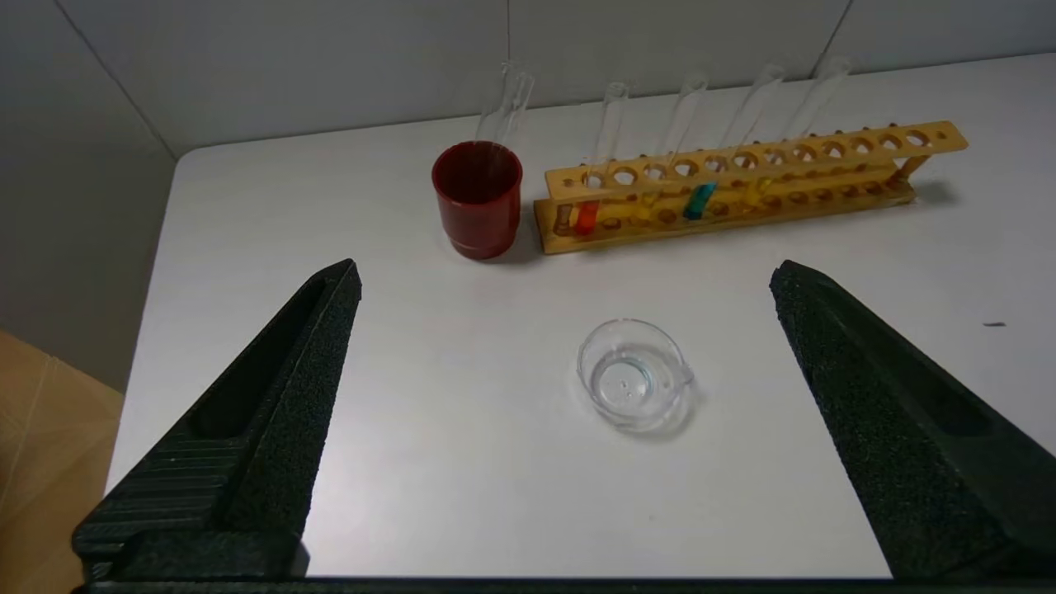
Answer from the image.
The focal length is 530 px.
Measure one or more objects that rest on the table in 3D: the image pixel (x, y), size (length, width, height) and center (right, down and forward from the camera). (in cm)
- dark red cup: [476, 184], [8.6, 7.8, 8.6], [-4.7, -8.9, 51.2] cm
- wooden test tube rack: [642, 199], [40.5, 10.1, 8.5], [20.9, -13.0, 53.8] cm

